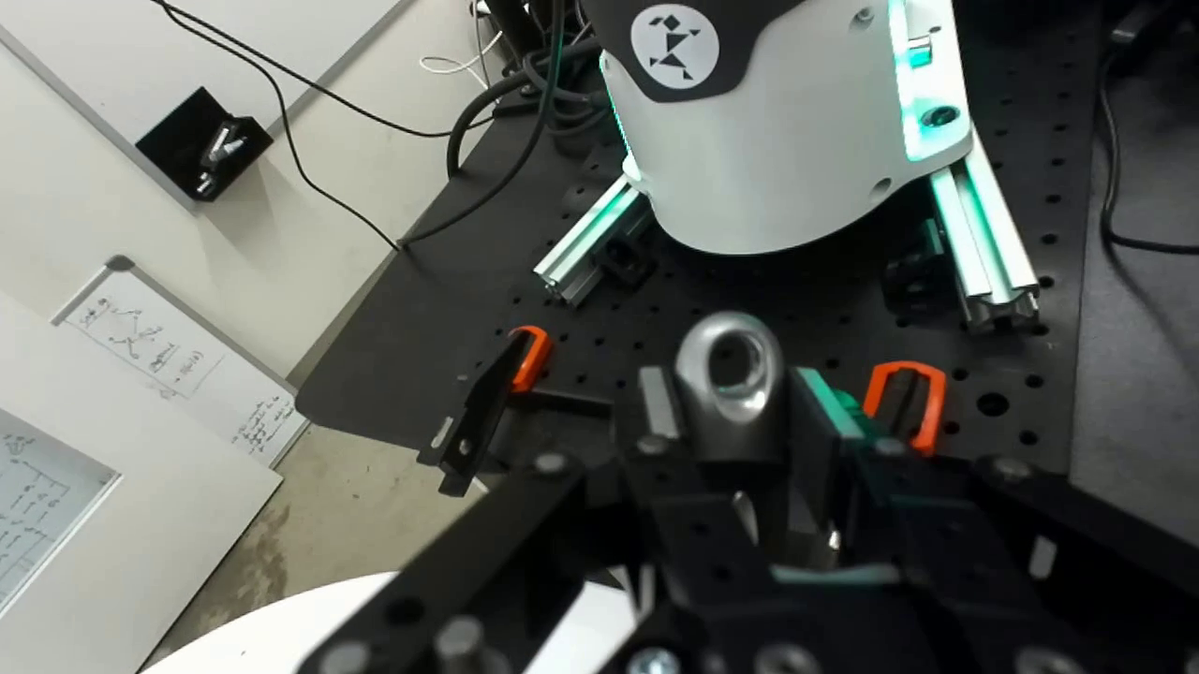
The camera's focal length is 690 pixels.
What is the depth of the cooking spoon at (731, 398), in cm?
17.0
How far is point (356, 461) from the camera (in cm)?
157.9
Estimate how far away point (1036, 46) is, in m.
0.39
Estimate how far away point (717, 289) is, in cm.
37.3
